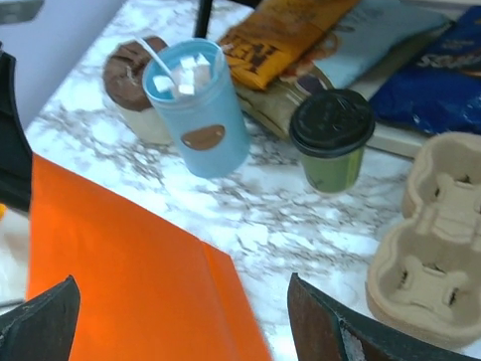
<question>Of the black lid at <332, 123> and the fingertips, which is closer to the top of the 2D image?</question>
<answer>The black lid at <332, 123></answer>
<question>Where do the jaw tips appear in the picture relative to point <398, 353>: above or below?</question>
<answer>Above</answer>
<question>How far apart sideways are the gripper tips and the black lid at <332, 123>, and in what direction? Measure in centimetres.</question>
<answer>15.2 centimetres right</answer>
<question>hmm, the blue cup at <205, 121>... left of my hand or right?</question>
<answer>Right</answer>
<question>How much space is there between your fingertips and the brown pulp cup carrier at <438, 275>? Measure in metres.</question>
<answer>Approx. 0.335 metres</answer>
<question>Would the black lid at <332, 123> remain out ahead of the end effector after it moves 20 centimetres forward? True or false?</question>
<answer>True</answer>
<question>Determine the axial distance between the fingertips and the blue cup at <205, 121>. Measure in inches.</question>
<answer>Approx. 13.1 inches</answer>
